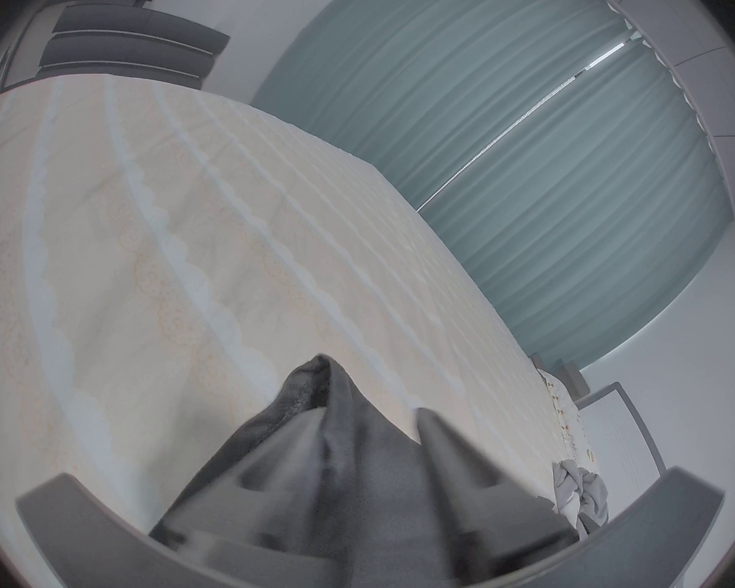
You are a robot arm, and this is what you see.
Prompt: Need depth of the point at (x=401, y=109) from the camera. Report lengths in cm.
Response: Somewhere near 107 centimeters.

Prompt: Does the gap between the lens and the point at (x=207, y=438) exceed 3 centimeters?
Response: yes

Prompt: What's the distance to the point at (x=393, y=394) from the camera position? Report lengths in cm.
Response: Close to 16 centimeters.

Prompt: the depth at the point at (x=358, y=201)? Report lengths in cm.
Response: I'd estimate 41 centimeters.

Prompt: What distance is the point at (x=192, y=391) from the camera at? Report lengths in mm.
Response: It's roughly 72 millimeters from the lens.

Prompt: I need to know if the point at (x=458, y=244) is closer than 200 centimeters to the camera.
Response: yes

